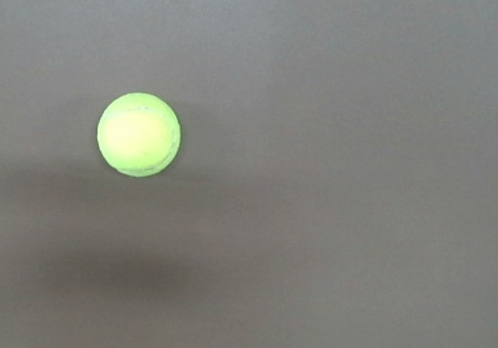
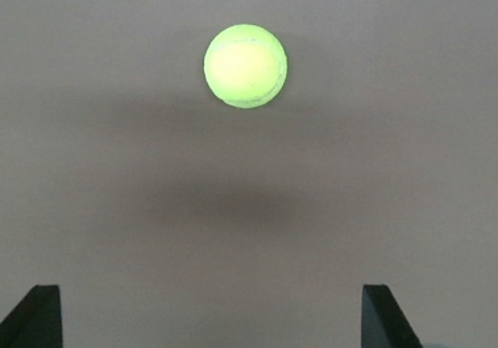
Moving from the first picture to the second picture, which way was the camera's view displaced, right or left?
left
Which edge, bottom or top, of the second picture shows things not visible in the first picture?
bottom
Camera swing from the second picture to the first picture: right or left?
right
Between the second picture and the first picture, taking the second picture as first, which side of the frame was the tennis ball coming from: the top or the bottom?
the top
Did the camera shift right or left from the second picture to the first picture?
right
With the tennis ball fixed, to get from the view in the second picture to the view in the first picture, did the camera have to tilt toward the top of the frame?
yes
